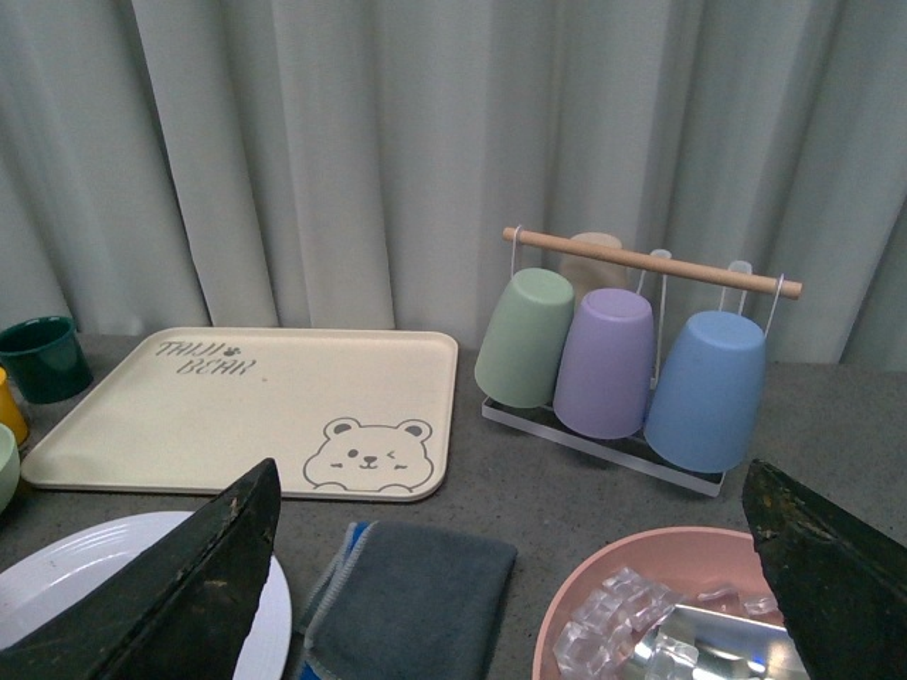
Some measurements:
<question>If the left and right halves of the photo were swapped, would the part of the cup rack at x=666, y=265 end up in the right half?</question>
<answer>no</answer>
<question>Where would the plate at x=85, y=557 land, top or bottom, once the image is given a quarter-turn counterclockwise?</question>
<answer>bottom</answer>
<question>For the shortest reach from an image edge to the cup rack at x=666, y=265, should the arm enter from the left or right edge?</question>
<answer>right</answer>
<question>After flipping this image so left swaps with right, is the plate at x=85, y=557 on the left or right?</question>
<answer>right</answer>
